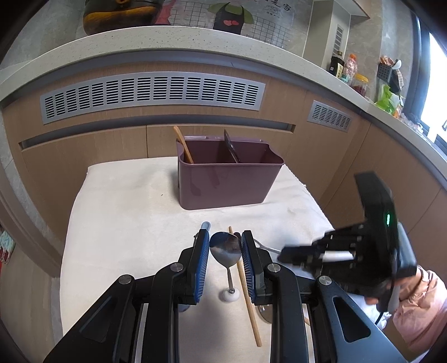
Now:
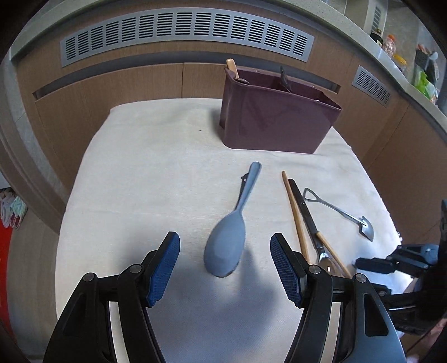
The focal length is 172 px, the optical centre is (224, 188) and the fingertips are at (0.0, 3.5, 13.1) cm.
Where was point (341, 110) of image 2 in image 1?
[283, 163]
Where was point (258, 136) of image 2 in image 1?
[210, 193]
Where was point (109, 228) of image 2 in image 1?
[101, 279]
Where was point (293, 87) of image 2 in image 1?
[237, 148]
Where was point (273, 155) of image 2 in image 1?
[222, 212]
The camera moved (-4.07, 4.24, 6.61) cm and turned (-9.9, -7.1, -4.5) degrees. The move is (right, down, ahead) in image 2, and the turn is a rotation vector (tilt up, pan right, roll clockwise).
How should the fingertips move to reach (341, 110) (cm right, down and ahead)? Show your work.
Match in image 1: (283, 163)
Lens distortion: too large to triangulate
Estimated depth ≈ 20.5 cm
Right of the camera ≈ 18.6 cm
Down from the camera ≈ -12.4 cm
Offset = (right, down, depth) - fingertips = (18.6, -12.4, 20.5) - (0.0, 3.5, 13.1) = (18.6, -15.9, 7.4) cm
Between the fingers? no
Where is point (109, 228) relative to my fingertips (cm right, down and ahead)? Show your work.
Match in image 1: (101, 279)
Lens distortion: too large to triangulate
Estimated depth ≈ 15.3 cm
Right of the camera ≈ -12.4 cm
Down from the camera ≈ 4.3 cm
Offset = (right, down, depth) - fingertips = (-12.4, 4.3, 15.3) - (0.0, 3.5, 13.1) = (-12.4, 0.8, 2.2) cm
Between the fingers? no
